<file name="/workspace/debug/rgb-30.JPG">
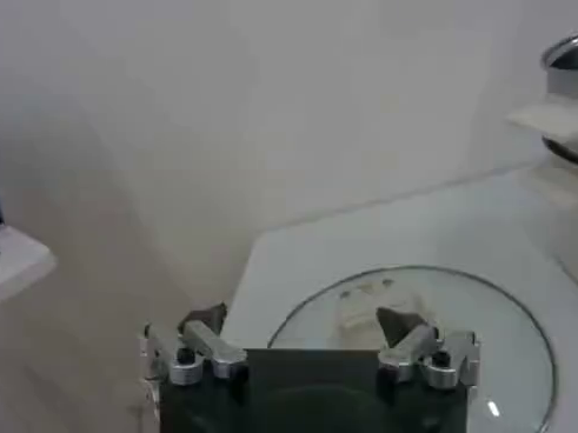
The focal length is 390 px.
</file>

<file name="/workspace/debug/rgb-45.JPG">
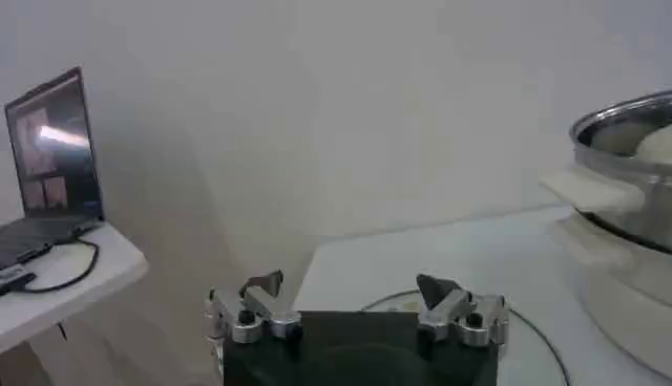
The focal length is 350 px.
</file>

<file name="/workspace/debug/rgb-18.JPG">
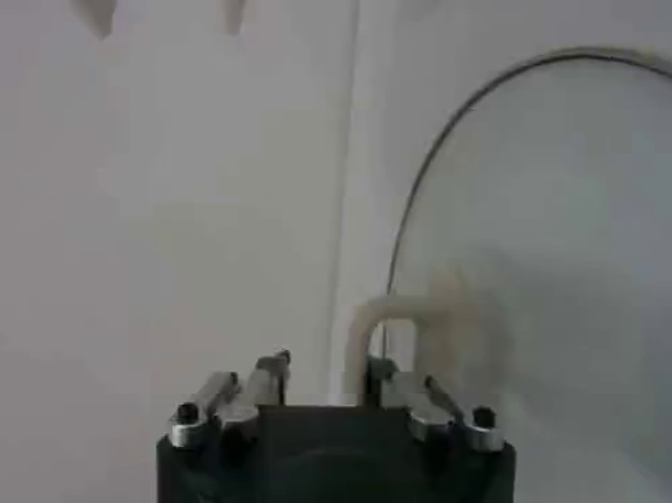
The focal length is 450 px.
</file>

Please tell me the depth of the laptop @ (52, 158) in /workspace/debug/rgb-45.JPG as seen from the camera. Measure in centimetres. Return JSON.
{"result_cm": 66.2}
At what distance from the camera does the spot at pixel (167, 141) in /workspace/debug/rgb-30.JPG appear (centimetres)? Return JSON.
{"result_cm": 71.4}
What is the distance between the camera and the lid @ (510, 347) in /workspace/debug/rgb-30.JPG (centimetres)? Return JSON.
{"result_cm": 36.0}
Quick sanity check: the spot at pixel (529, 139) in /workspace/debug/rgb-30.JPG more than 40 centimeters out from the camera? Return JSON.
{"result": true}
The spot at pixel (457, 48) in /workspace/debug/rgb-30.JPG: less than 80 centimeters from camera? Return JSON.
{"result": true}
